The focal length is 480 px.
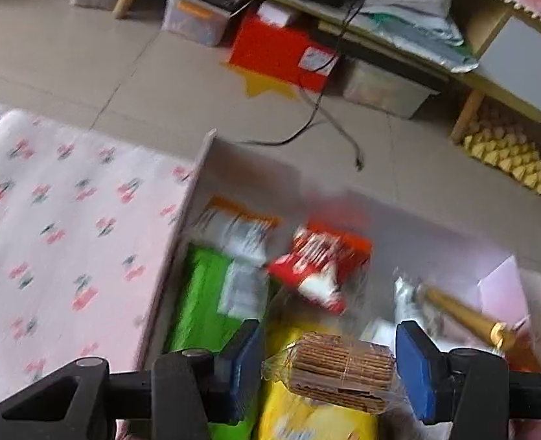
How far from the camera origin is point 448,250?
345 millimetres

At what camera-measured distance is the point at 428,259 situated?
350 mm

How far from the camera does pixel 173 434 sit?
7.2cm

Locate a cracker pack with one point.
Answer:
(343, 369)

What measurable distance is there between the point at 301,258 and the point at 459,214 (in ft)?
2.67

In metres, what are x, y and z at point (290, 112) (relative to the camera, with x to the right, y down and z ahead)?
(0.039, -0.223, 0.987)

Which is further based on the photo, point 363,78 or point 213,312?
point 363,78

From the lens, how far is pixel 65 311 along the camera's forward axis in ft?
0.78

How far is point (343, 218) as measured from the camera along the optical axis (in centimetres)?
33.3

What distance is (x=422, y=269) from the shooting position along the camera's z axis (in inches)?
13.84

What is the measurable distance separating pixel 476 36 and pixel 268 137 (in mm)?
522

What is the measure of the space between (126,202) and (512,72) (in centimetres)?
96.1

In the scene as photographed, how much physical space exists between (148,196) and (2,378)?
0.486 feet

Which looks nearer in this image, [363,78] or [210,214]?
[210,214]

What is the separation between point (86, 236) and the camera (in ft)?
0.89

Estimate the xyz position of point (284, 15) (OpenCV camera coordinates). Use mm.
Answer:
(22, -429, 952)

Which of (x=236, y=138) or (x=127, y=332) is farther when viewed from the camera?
(x=236, y=138)

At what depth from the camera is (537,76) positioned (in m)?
0.94
